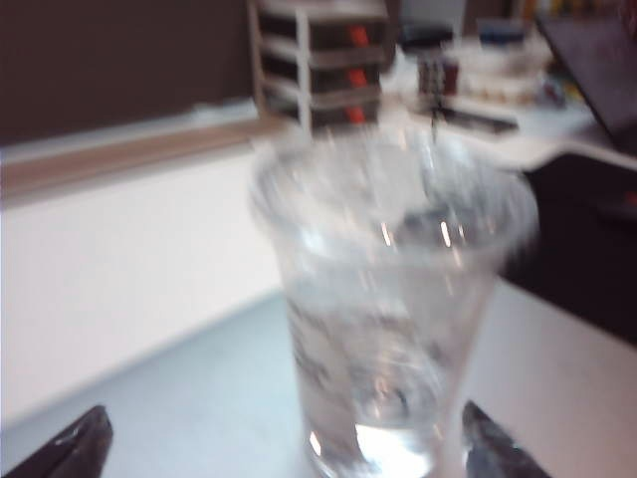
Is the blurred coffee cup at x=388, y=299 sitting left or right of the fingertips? Right for the blurred coffee cup at x=388, y=299.
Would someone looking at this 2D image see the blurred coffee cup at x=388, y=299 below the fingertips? No.
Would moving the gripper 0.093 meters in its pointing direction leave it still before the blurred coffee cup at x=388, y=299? no
